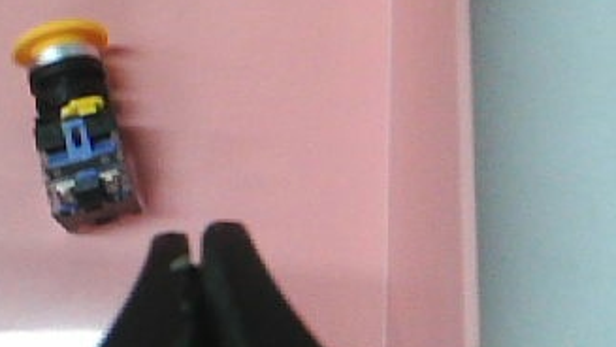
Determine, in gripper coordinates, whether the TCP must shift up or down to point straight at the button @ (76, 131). down
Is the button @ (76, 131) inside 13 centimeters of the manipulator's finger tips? no
